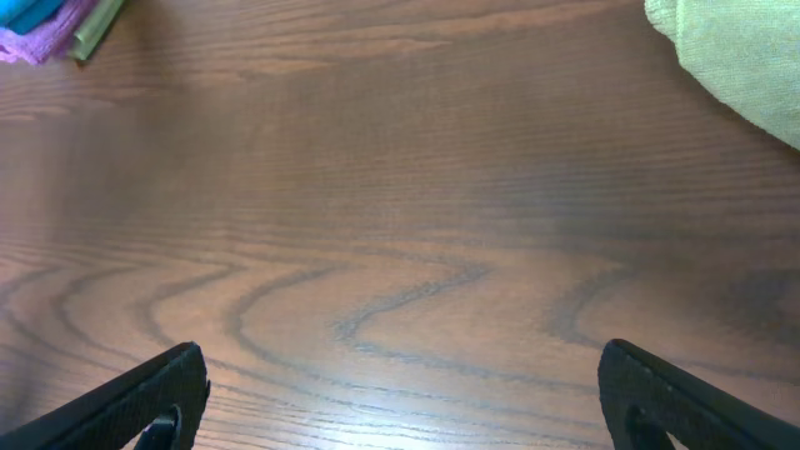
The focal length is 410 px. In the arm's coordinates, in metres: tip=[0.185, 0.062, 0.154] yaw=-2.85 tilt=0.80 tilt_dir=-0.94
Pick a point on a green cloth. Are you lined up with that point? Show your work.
Green cloth: pixel (738, 63)
Where the gripper would land if lowered vertically: (488, 363)
Error right in the image ≈ 0.151 m
Error up in the image ≈ 0.160 m
Image right, in the arm's axes = (cos(yaw), sin(yaw)) = (cos(-2.85), sin(-2.85)) = (-0.958, -0.287)
Image up, in the arm's axes = (-sin(yaw), cos(yaw)) = (0.287, -0.958)
Move = error right × image right + error up × image up = 0.151 × (-0.958, -0.287) + 0.160 × (0.287, -0.958) = (-0.099, -0.197) m
New position = tip + move = (0.185, 0.062) + (-0.099, -0.197) = (0.086, -0.135) m
Distance to move = √((-0.099)² + (-0.197)²) = 0.220 m
Lined up (within 0.02 m)? 0.220 ≥ 0.02, so no
